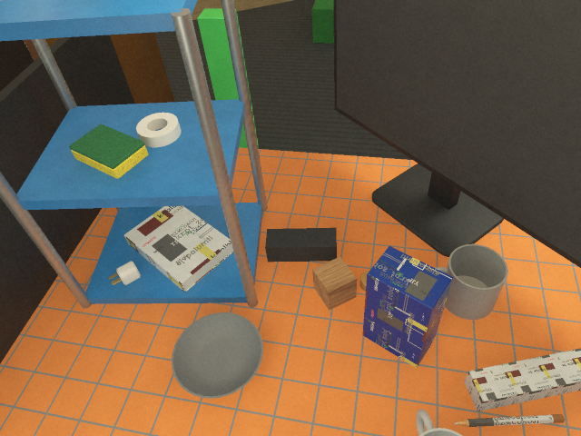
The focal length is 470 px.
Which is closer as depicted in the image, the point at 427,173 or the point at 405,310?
the point at 405,310

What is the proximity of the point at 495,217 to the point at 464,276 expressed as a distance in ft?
0.516

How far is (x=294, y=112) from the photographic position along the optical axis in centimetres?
256.2

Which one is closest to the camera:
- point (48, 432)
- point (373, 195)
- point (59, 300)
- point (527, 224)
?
point (48, 432)

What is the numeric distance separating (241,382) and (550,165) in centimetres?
55.6

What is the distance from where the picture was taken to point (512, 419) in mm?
648

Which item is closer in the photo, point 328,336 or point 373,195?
point 328,336

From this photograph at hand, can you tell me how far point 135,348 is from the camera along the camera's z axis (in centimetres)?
77.9

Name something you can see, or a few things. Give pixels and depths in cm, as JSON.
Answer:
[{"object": "pencil", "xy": [512, 421], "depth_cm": 64.6}, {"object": "mug", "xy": [476, 273], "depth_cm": 80.8}, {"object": "monitor", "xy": [469, 113], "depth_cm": 74.7}, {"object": "plug", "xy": [126, 273], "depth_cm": 82.7}]

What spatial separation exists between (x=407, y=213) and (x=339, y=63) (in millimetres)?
337

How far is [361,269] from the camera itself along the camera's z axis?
853 mm

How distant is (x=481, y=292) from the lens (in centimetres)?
70.8

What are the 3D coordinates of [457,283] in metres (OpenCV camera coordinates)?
(0.258, 0.102, 0.725)

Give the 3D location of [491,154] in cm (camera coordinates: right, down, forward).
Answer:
(32.4, -10.2, 75.3)

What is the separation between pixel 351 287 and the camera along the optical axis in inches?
30.89

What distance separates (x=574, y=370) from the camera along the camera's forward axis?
2.165 feet

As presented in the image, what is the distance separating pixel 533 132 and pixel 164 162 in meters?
0.535

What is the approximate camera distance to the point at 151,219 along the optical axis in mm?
919
